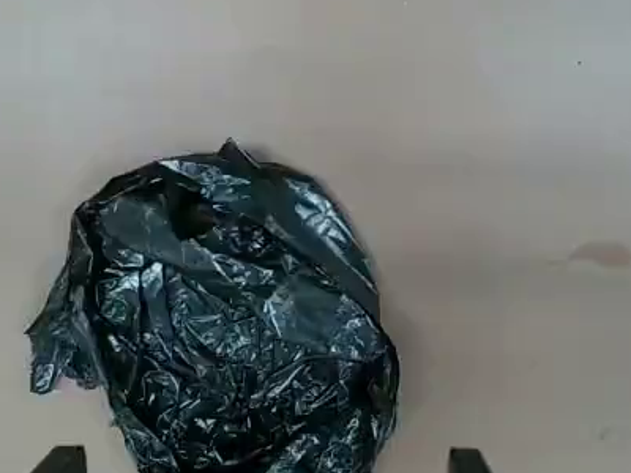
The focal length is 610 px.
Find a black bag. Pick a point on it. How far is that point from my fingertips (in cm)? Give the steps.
Where the fingertips would meet: pixel (271, 457), depth ≈ 15.6 cm
Black bag: pixel (257, 396), depth ≈ 63.1 cm
Forward = object depth − fingertip depth = 63.1 − 15.6 = 47.5 cm
Right of the fingertips ≈ -3.9 cm
Down from the fingertips ≈ 9.1 cm
Distance = √(forward² + right² + down²) = √(47.5² + (-3.9)² + 9.1²) = 48.5 cm
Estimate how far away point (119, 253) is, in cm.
58.9
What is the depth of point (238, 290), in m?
0.497
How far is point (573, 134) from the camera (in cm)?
58.7
